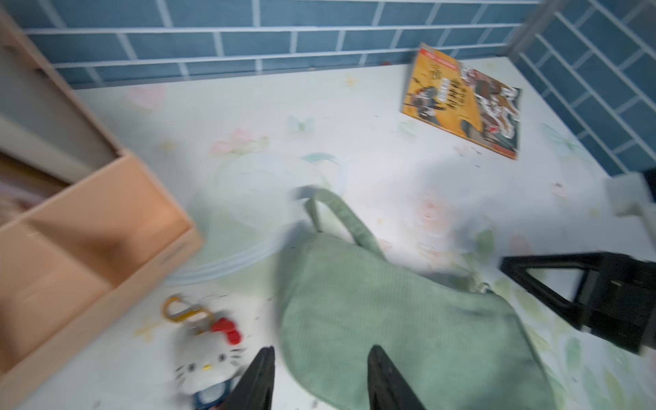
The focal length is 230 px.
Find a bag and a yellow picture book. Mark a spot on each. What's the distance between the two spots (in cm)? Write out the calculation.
Bag: pixel (452, 338), depth ≈ 22.0 cm
Yellow picture book: pixel (456, 98), depth ≈ 44.7 cm
Offset in the image plane ≈ 35.5 cm
Depth offset = 44.7 − 22.0 = 22.7 cm
Distance = √(offset in the image plane² + depth offset²) = √(35.5² + 22.7²) = 42.1 cm
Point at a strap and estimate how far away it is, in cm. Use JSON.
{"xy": [358, 229], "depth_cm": 31.1}
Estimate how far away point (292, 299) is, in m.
0.237
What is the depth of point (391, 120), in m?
0.411
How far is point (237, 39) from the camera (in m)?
0.350
